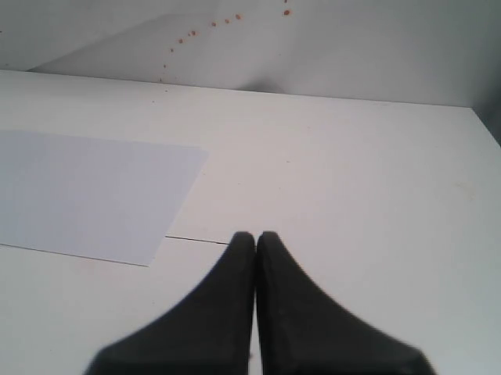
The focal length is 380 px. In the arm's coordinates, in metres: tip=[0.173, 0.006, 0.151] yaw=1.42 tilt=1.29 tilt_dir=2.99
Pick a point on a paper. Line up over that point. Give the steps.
Paper: pixel (87, 191)
Going straight down, the gripper lands: below the picture
Offset right in the picture ≈ -0.177 m
Offset up in the picture ≈ 0.260 m
Picture right, in the arm's axes = (cos(yaw), sin(yaw)) = (cos(1.42), sin(1.42)) = (0.150, 0.989)
Picture up, in the arm's axes = (-sin(yaw), cos(yaw)) = (-0.989, 0.150)
Move = offset right × picture right + offset up × picture up = -0.177 × (0.150, 0.989) + 0.260 × (-0.989, 0.150) = (-0.284, -0.136) m
New position = tip + move = (0.173, 0.006) + (-0.284, -0.136) = (-0.111, -0.130) m
Distance to move = √((-0.284)² + (-0.136)²) = 0.315 m
Lined up before the move (within 0.02 m)? 0.315 ≥ 0.02, so no
